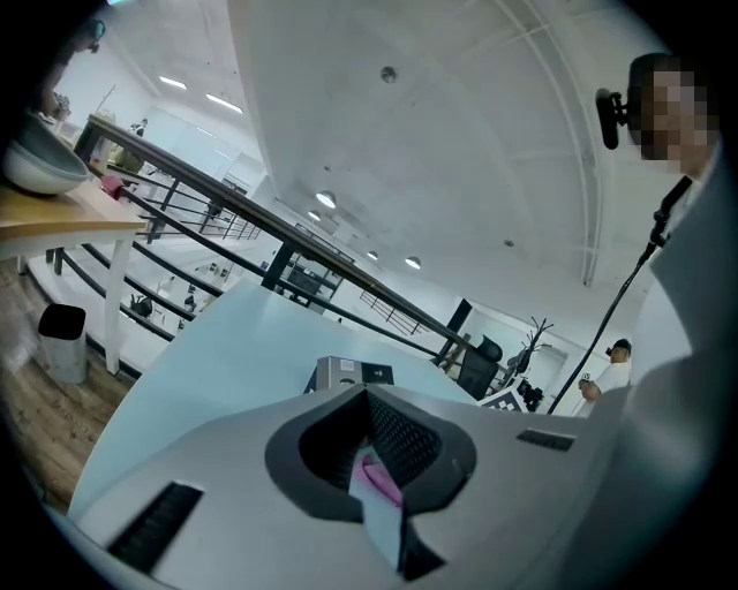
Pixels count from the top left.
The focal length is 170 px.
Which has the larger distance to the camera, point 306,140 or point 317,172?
point 317,172
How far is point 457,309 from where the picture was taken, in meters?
5.39
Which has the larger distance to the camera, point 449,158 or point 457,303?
point 457,303
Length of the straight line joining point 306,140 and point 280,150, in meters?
0.57
